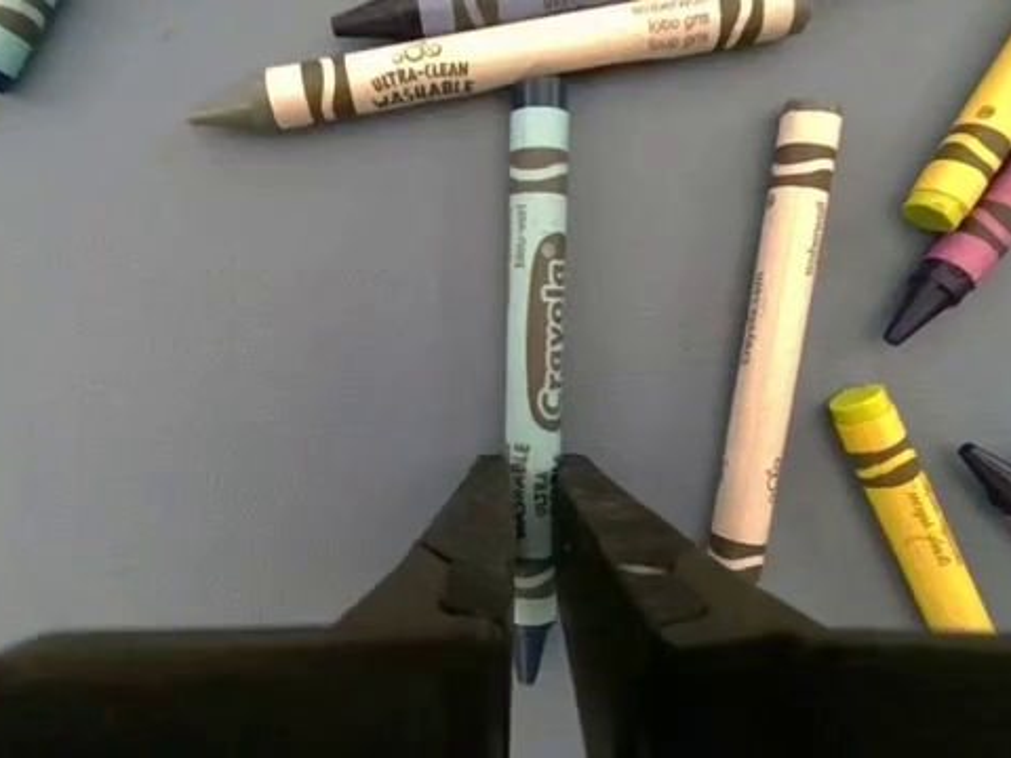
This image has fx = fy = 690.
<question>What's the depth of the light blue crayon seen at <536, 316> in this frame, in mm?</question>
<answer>around 100 mm</answer>
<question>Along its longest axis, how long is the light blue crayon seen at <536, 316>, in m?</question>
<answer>around 0.090 m</answer>
